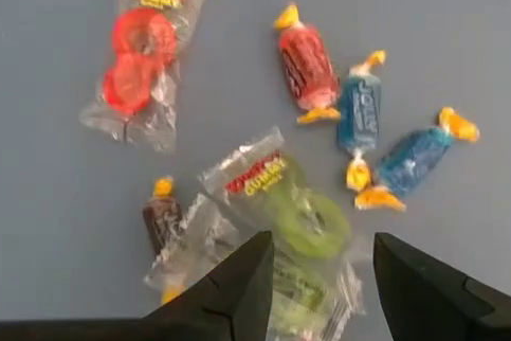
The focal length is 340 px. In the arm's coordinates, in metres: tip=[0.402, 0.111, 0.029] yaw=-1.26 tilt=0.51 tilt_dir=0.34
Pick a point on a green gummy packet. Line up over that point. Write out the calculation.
Green gummy packet: pixel (292, 221)
Where the gripper would land: (320, 246)
Gap right in the picture ≈ -0.011 m
Gap up in the picture ≈ 0.009 m
Picture right, in the arm's axes = (cos(yaw), sin(yaw)) = (cos(-1.26), sin(-1.26)) = (0.306, -0.952)
Picture up, in the arm's axes = (-sin(yaw), cos(yaw)) = (0.952, 0.306)
Move = gap right · picture right + gap up · picture up = -0.011 · (0.306, -0.952) + 0.009 · (0.952, 0.306) = (0.005, 0.013) m
Goal = tip + move = (0.402, 0.111) + (0.005, 0.013) = (0.407, 0.124) m
Length of the move = √(0.005² + 0.013²) = 0.014 m
Lined up already (within 0.02 m)? 0.014 < 0.02, so yes
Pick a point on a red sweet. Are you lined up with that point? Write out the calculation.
Red sweet: pixel (306, 66)
Where the gripper would land: (320, 246)
Gap right in the picture ≈ -0.005 m
Gap up in the picture ≈ 0.073 m
Picture right, in the arm's axes = (cos(yaw), sin(yaw)) = (cos(-1.26), sin(-1.26)) = (0.306, -0.952)
Picture up, in the arm's axes = (-sin(yaw), cos(yaw)) = (0.952, 0.306)
Move = gap right · picture right + gap up · picture up = -0.005 · (0.306, -0.952) + 0.073 · (0.952, 0.306) = (0.068, 0.027) m
Goal = tip + move = (0.402, 0.111) + (0.068, 0.027) = (0.470, 0.138) m
Length of the move = √(0.068² + 0.027²) = 0.073 m
Lined up (within 0.02 m)? 0.073 ≥ 0.02, so no
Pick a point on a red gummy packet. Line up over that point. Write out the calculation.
Red gummy packet: pixel (138, 66)
Where the gripper would land: (320, 246)
Gap right in the picture ≈ -0.075 m
Gap up in the picture ≈ 0.073 m
Picture right, in the arm's axes = (cos(yaw), sin(yaw)) = (cos(-1.26), sin(-1.26)) = (0.306, -0.952)
Picture up, in the arm's axes = (-sin(yaw), cos(yaw)) = (0.952, 0.306)
Move = gap right · picture right + gap up · picture up = -0.075 · (0.306, -0.952) + 0.073 · (0.952, 0.306) = (0.047, 0.094) m
Goal = tip + move = (0.402, 0.111) + (0.047, 0.094) = (0.449, 0.205) m
Length of the move = √(0.047² + 0.094²) = 0.105 m
Lined up already (within 0.02 m)? 0.105 ≥ 0.02, so no
